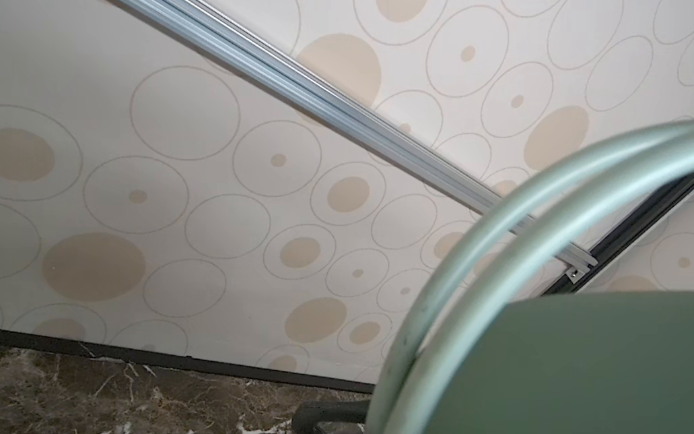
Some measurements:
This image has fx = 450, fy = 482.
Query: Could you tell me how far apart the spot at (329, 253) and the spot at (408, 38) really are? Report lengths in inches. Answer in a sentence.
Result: The actual distance between the spot at (329, 253) and the spot at (408, 38) is close to 12.3 inches.
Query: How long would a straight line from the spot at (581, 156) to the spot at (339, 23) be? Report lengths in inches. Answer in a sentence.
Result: Going straight from the spot at (581, 156) to the spot at (339, 23) covers 16.0 inches.
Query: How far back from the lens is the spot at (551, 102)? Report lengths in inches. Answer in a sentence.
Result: Relative to the camera, the spot at (551, 102) sits at a depth of 23.3 inches.
